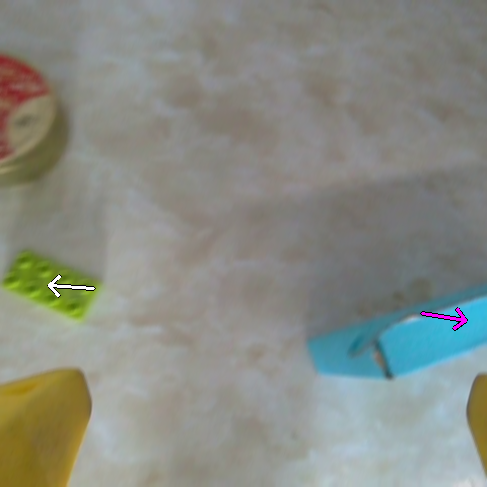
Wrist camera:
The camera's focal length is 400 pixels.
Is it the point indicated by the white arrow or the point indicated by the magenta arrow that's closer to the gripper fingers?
the point indicated by the magenta arrow
